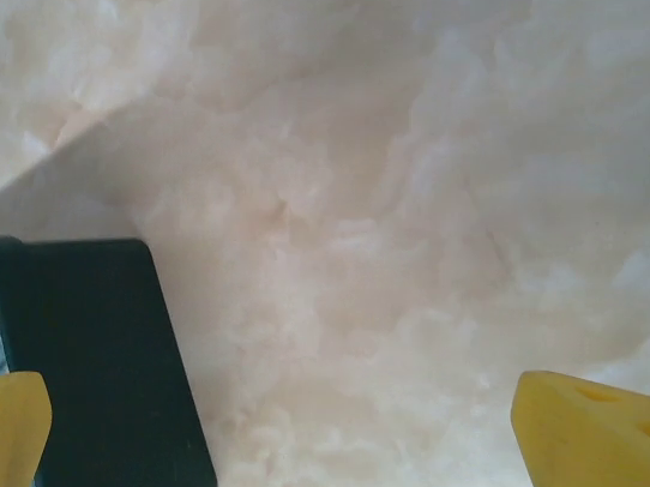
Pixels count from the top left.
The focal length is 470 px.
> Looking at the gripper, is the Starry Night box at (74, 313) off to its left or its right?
left
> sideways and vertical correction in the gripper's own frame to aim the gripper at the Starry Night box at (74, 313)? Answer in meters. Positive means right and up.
-0.074, -0.033
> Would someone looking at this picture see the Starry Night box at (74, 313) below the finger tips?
no
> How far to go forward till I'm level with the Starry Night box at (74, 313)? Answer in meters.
0.070
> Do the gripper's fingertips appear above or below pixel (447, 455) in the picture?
above
